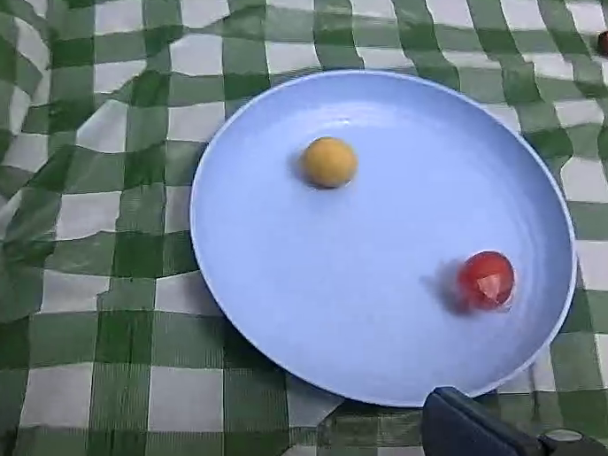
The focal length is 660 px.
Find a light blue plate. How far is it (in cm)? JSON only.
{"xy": [337, 282], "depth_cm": 31.8}
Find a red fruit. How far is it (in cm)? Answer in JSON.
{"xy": [485, 278], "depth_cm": 29.2}
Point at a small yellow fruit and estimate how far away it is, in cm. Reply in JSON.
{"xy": [327, 163], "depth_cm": 33.5}
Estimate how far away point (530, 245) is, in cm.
31.8
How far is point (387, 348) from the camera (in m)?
0.30
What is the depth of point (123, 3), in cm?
43.7
